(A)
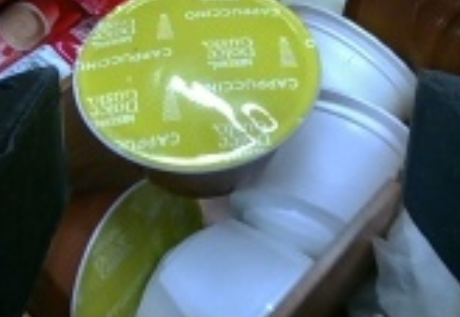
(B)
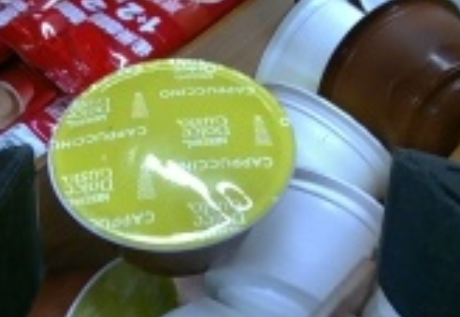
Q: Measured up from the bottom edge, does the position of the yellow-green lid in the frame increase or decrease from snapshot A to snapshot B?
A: Decrease
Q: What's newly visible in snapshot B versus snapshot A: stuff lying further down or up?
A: Up
